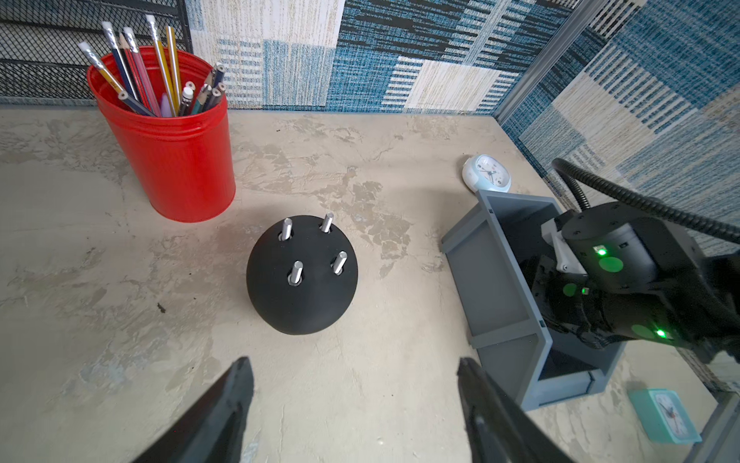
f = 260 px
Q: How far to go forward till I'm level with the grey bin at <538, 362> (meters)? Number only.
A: 0.122
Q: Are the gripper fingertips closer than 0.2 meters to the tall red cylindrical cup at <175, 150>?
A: Nope.
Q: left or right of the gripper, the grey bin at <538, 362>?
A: right
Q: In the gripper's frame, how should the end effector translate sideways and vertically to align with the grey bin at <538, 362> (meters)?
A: 0.193 right, 0.159 down
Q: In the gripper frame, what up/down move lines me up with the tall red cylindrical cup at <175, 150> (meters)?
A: 0.036 up
